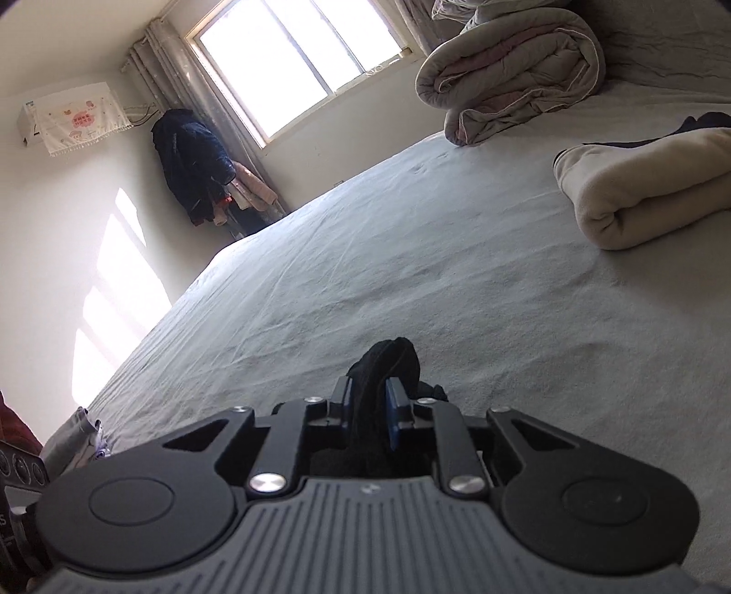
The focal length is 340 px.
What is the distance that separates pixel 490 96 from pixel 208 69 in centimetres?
254.3

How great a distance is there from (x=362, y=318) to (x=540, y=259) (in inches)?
7.51

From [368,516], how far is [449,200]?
20.06 inches

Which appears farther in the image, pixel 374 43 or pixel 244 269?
pixel 374 43

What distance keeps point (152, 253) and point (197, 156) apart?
776mm

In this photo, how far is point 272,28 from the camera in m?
1.921

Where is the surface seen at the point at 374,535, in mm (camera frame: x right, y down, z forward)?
(1, 37, 44)

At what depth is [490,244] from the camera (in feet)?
1.081

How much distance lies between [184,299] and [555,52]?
5.484 ft

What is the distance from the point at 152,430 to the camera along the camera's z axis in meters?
0.442

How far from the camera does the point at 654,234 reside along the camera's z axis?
0.616 ft

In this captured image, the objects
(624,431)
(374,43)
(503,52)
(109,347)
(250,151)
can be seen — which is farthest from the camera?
(250,151)

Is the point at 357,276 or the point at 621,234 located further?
the point at 357,276

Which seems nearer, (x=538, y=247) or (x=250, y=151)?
(x=538, y=247)

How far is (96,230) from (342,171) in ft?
5.977

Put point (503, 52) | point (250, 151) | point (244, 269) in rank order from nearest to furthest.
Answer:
point (503, 52) → point (244, 269) → point (250, 151)

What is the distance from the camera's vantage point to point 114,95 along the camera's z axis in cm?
173.3

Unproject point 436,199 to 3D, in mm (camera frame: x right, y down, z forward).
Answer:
(114, -171, 540)

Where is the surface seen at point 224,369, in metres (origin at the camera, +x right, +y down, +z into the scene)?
(-0.214, 0.100, 0.468)

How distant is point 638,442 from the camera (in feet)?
0.366

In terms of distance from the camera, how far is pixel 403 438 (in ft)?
0.292

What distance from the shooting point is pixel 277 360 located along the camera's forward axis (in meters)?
0.397

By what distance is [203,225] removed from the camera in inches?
98.15
